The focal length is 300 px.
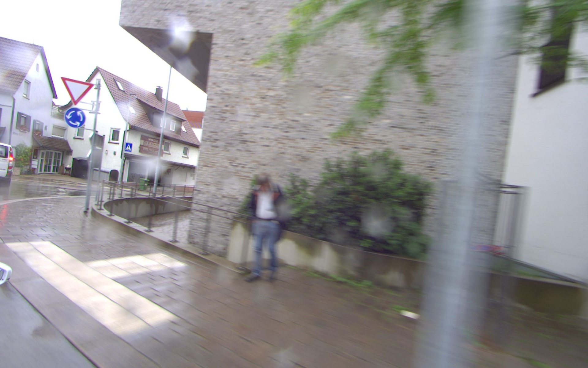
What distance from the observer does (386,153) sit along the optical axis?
7.90 m

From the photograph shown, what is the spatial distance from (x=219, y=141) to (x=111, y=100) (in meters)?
25.9

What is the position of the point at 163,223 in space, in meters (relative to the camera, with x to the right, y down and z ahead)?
(-5.86, 1.32, 13.42)

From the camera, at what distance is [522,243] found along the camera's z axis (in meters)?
3.12

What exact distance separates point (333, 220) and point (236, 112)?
472cm

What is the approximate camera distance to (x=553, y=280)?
5105 millimetres

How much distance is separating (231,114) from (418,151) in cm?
509

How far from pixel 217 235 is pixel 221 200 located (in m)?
0.96

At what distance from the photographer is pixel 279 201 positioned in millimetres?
4448

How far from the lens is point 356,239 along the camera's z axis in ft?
16.6

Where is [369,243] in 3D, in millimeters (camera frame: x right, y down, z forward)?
(1223, 809, 4980)

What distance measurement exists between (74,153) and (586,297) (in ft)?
119

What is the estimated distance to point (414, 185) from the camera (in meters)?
6.07

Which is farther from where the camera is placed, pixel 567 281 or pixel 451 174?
pixel 451 174

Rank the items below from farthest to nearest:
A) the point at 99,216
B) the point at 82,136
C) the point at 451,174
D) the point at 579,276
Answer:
the point at 82,136
the point at 99,216
the point at 451,174
the point at 579,276

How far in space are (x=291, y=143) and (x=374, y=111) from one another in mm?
5511

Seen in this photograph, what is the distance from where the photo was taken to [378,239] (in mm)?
5063

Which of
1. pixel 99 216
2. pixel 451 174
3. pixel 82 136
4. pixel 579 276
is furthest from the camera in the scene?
pixel 82 136

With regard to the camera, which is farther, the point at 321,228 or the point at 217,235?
the point at 217,235

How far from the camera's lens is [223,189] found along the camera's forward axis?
8496 mm

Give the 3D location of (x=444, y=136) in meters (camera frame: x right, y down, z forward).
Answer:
(3.82, -1.35, 7.72)

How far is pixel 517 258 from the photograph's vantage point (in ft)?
10.2

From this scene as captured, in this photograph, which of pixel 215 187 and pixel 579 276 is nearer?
pixel 579 276
